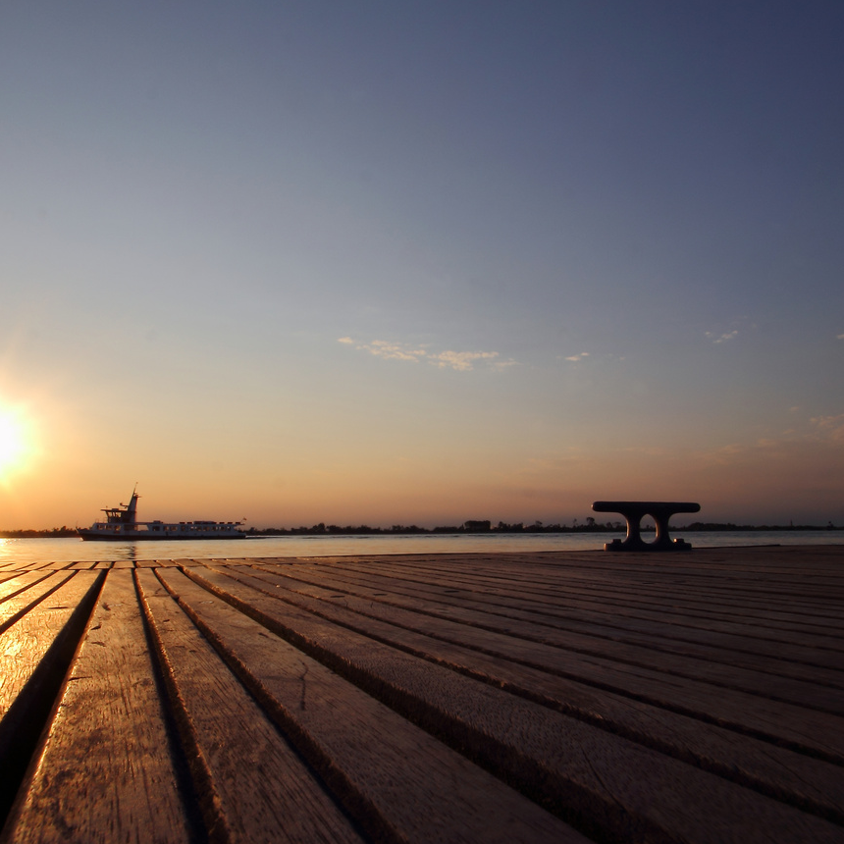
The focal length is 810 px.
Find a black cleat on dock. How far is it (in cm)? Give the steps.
Pixel: (659, 522)
Opposite edges: (593, 509), (701, 508)
Apparent size = √((701 − 593)² + (509 − 508)²) = 108 px
Real size ≈ 38.5 cm
Depth = focal length × real size ÷ apparent size = 810 × 38.5 ÷ 108 = 288.8 cm
